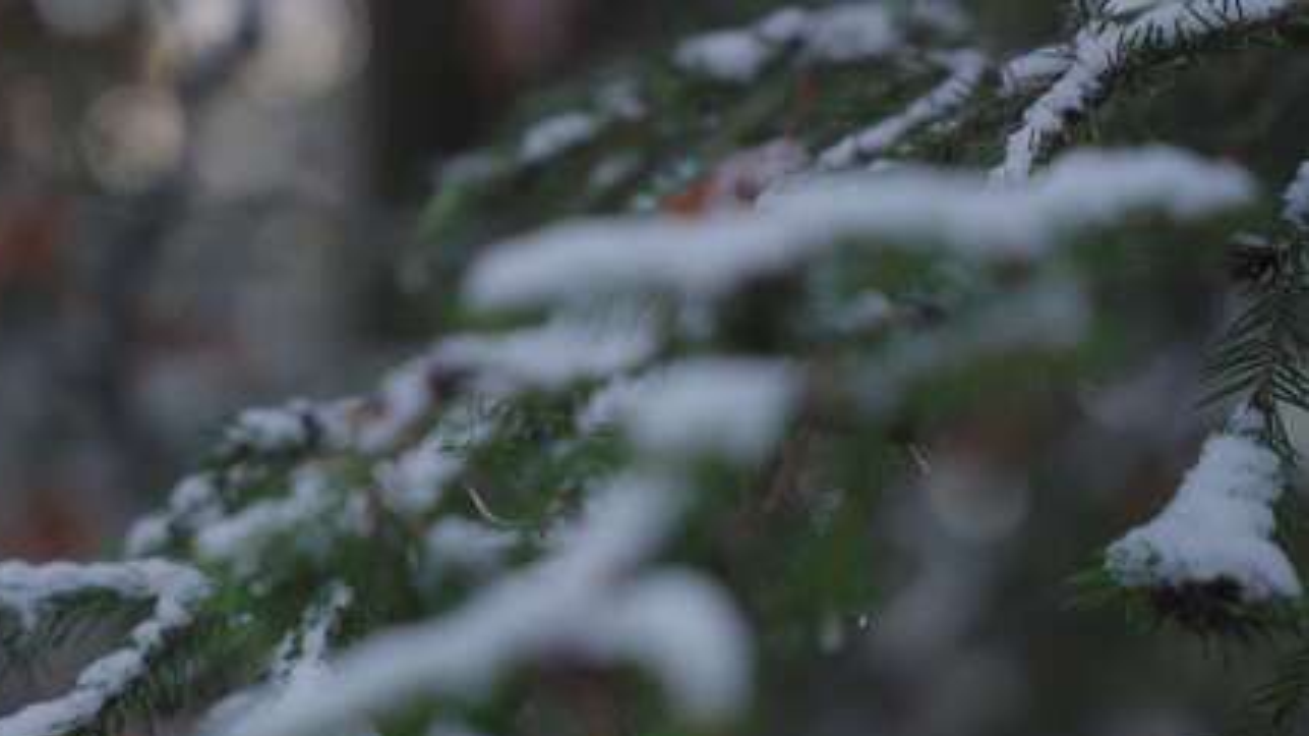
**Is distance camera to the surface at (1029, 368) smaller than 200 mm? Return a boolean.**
false

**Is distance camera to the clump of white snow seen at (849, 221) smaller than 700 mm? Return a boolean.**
true

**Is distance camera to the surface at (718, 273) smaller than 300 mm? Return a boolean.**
false

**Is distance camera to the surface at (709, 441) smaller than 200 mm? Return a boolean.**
false

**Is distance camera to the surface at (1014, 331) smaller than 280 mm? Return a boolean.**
false

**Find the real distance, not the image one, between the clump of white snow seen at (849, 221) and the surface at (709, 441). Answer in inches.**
roughly 2.3 in

